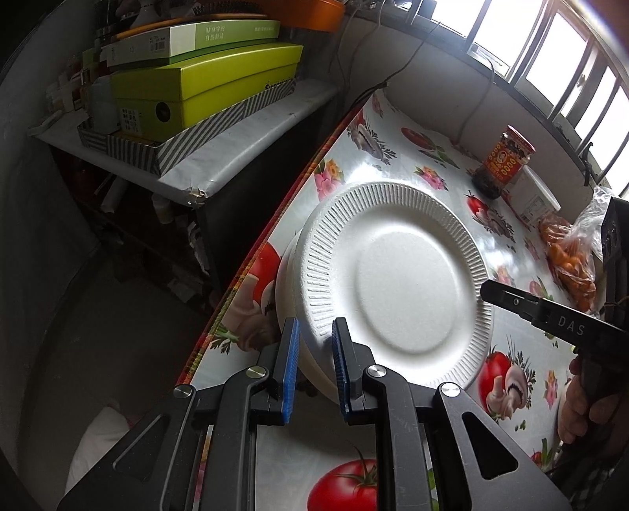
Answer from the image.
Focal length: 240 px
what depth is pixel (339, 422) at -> 12.8 centimetres
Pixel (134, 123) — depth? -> 20.1 centimetres
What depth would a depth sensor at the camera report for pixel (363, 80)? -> 43.7 centimetres
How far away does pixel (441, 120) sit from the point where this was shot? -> 43.9 centimetres
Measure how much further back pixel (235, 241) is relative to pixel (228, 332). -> 24.4 centimetres
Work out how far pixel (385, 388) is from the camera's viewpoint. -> 6.9 centimetres
